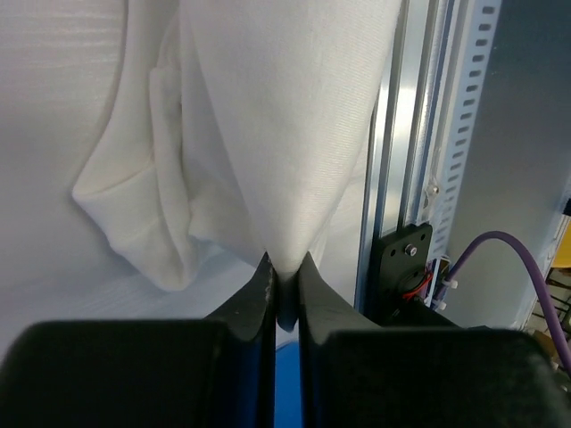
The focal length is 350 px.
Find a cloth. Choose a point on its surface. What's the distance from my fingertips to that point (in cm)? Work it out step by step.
Where the fingertips would meet: at (286, 259), depth ≈ 14.9 cm
Cloth: at (243, 134), depth ≈ 11.5 cm
Ahead = object depth − fingertip depth = 11.5 − 14.9 = -3.4 cm
Right of the fingertips ≈ -1.4 cm
Down from the fingertips ≈ -4.5 cm
Straight-line distance = √(ahead² + right² + down²) = √((-3.4)² + (-1.4)² + (-4.5)²) = 5.8 cm
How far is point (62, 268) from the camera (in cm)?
14.7
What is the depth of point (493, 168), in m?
0.36
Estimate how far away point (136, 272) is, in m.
0.17
